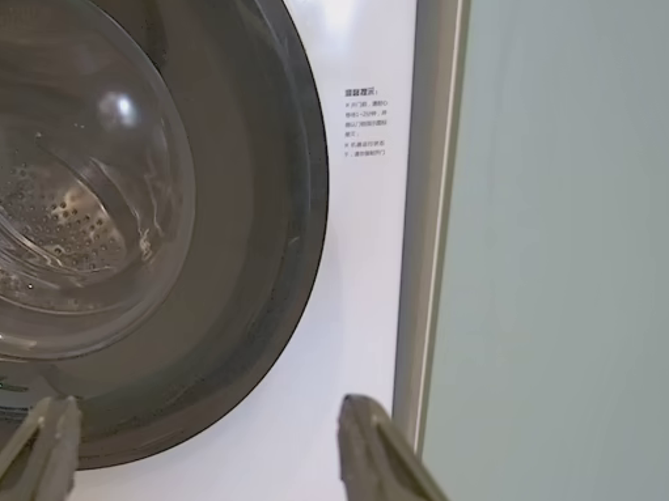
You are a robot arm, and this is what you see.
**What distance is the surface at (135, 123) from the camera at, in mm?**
476 mm, roughly.

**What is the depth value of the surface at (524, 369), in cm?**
Around 60.3 cm.

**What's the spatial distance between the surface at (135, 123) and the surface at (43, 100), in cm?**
About 7.3 cm.

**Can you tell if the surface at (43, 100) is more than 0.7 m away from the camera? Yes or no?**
No

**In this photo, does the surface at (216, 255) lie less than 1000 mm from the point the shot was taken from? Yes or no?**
Yes

